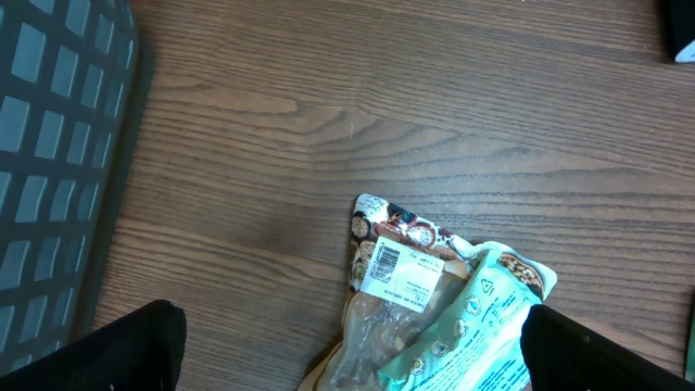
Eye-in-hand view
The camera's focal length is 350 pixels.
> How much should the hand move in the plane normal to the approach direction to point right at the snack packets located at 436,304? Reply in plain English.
The sideways and vertical offset from the gripper's axis to the snack packets located at 436,304 is 60 mm right and 101 mm down.
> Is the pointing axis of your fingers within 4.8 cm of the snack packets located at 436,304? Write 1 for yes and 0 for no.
0
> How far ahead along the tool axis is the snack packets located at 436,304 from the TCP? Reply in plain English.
The gripper's remaining advance to be level with the snack packets located at 436,304 is 114 mm.
